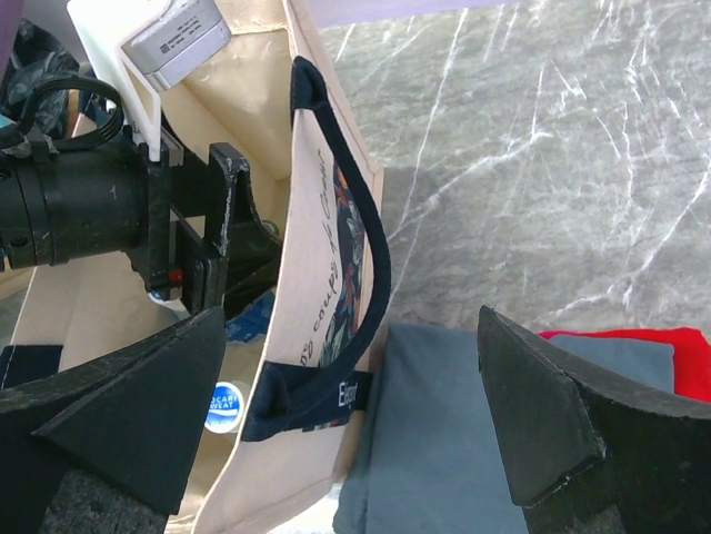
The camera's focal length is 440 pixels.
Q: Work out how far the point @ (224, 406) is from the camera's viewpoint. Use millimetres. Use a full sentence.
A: Seen from the camera, the point @ (224, 406) lies at a depth of 257 mm.
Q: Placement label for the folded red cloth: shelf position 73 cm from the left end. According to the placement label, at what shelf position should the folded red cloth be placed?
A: The label states that the folded red cloth should be placed 73 cm from the left end of the shelf.
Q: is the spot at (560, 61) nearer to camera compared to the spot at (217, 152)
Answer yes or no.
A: No.
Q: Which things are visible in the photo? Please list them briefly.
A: Tote bag, folded cloths, robotic gripper, marbled surface.
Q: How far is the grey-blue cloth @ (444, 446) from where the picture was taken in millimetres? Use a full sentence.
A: Seen from the camera, the grey-blue cloth @ (444, 446) lies at a depth of 367 mm.
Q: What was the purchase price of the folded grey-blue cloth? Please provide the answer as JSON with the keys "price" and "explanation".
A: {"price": null, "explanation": "The price of the cloth cannot be determined from the photo."}
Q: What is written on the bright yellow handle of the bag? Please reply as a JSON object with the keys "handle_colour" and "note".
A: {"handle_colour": "dark navy", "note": "The handle of the bag is not bright yellow; it is dark navy, and no writing is visible on its strap."}
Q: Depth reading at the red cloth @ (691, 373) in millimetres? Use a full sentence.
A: The camera depth at the red cloth @ (691, 373) is 345 mm.
